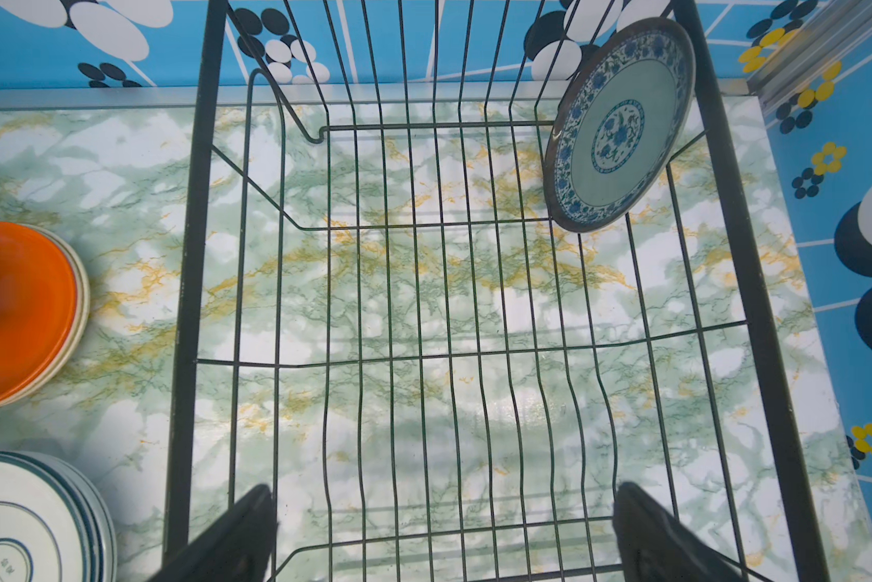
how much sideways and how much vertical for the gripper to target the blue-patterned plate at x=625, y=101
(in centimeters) Right 15.4 cm, then up 10.0 cm.
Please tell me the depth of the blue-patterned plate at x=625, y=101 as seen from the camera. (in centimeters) 28.9 cm.
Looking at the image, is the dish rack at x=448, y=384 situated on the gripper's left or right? Right.
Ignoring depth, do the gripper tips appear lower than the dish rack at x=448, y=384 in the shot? Yes.
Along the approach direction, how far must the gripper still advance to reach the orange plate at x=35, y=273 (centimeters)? 22.5 cm.
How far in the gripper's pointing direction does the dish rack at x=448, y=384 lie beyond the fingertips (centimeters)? 19.7 cm.
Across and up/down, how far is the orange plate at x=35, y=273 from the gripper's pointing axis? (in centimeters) Left 36.0 cm, then down 2.8 cm.
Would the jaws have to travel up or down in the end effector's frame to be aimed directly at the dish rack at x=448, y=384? Down.
